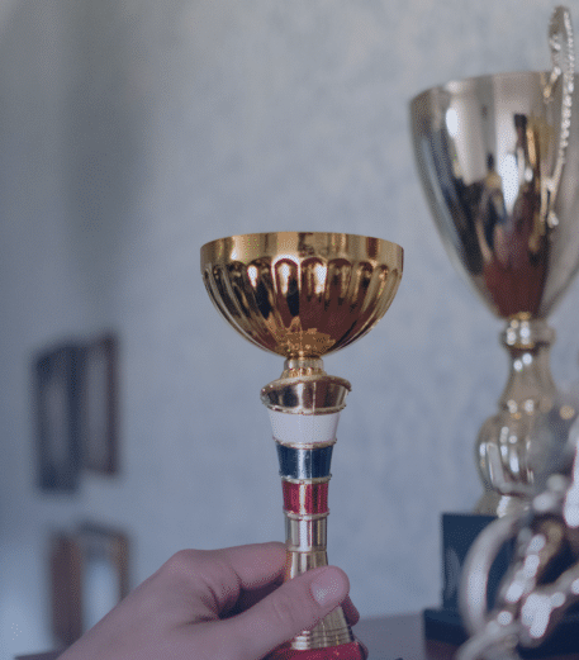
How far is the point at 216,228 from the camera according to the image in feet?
5.46

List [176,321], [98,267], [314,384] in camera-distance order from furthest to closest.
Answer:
1. [98,267]
2. [176,321]
3. [314,384]

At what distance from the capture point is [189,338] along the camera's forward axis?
1.77 m

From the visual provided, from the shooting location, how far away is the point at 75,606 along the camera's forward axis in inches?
98.5

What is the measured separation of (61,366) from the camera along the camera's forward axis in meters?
2.62

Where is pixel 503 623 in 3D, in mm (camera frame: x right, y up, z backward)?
(85, -117, -369)

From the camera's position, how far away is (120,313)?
2166 millimetres

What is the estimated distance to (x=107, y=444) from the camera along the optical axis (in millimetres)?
2243

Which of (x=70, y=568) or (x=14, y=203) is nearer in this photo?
(x=70, y=568)

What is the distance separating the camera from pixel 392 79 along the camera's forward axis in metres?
1.24

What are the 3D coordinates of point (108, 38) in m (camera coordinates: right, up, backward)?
(-0.42, 0.68, -2.26)

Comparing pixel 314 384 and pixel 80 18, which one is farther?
pixel 80 18

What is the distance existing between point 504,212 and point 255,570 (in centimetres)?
35

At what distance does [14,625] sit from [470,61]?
257 centimetres

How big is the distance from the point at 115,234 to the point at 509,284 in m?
1.57

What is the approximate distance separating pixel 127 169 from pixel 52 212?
68cm

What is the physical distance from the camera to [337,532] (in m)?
1.35

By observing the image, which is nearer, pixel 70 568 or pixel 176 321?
pixel 176 321

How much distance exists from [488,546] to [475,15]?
0.87 m

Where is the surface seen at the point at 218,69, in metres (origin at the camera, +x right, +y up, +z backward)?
(-0.12, 0.45, -1.67)

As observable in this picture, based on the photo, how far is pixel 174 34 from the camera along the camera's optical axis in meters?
1.86

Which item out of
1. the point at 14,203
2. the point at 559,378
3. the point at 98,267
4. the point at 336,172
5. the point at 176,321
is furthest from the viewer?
the point at 14,203

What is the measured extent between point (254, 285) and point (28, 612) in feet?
8.78
